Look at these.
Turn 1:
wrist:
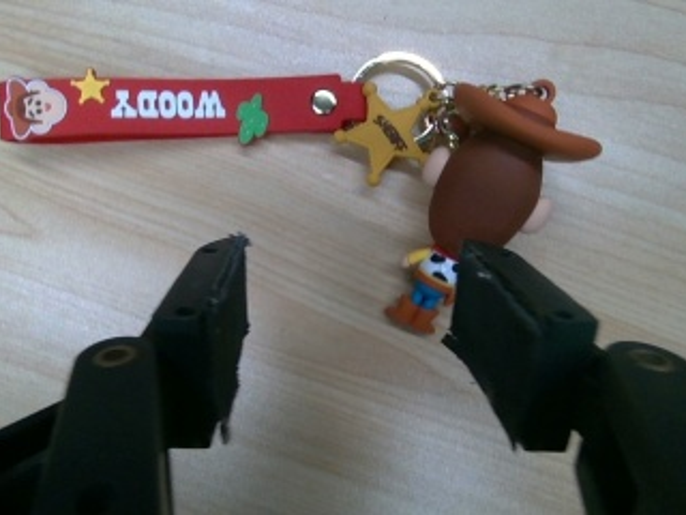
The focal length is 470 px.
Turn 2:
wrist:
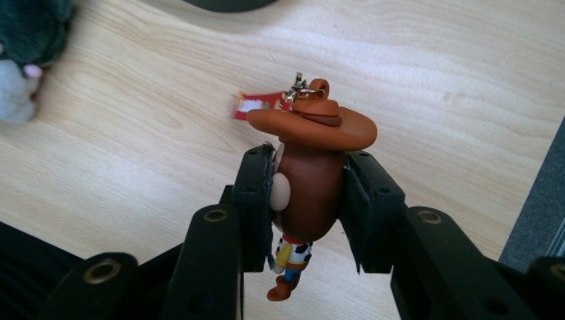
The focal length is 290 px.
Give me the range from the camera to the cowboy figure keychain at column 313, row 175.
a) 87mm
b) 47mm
a)
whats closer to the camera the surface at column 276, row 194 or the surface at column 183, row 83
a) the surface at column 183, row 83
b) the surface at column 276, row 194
b)
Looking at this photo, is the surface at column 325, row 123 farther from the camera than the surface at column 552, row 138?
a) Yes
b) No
b)
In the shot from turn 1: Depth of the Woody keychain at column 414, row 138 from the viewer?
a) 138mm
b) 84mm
a)
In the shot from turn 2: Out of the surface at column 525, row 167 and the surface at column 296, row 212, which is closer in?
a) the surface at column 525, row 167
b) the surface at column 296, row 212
b)
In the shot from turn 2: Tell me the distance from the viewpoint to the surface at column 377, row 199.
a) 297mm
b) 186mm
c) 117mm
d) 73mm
d)
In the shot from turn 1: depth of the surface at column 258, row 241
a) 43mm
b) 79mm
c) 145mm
c)
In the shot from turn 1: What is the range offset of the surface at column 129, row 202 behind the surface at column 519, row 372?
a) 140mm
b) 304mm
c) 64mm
c)
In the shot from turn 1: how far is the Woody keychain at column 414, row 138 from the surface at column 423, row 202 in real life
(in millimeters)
21mm.
